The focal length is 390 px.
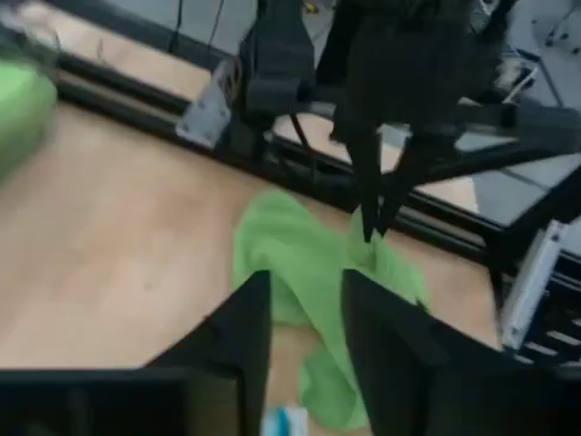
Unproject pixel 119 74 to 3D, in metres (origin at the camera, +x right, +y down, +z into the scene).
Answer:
(-0.231, -0.193, 0.516)

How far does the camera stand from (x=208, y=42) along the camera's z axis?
222.2 centimetres

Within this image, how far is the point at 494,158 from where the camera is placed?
1.391 ft

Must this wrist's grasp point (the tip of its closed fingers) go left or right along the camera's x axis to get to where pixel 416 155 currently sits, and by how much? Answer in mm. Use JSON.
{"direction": "right", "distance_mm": 72}

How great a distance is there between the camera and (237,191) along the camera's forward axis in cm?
47.4

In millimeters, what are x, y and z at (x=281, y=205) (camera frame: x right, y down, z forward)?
(-12, -15, 465)

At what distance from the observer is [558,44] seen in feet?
13.484

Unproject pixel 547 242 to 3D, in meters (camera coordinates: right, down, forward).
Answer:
(0.297, 0.029, 0.465)

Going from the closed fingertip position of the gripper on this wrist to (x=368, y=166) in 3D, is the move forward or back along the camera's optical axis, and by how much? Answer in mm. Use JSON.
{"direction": "forward", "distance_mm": 140}

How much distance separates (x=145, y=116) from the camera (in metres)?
0.489

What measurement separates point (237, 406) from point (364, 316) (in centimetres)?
3.8

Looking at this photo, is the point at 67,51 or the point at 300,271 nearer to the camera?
the point at 300,271

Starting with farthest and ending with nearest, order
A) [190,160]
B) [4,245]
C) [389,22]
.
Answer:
[190,160], [4,245], [389,22]

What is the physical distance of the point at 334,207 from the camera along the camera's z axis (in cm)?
50.9

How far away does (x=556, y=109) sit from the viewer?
221 millimetres

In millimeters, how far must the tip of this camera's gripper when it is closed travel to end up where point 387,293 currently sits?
26

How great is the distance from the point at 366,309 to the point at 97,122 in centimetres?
48.6

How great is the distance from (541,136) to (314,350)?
0.846 feet

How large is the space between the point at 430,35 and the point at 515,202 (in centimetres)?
240.2

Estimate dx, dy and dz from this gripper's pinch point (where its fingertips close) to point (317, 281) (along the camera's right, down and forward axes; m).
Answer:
(0.022, 0.043, 0.279)

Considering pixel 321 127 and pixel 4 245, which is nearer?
pixel 4 245

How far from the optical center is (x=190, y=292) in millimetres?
374

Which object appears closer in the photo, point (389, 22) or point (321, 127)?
point (389, 22)

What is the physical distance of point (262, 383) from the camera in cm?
8.7

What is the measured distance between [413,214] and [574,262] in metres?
0.239

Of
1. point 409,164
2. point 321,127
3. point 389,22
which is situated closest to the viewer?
point 389,22

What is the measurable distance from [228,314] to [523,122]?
0.699 feet
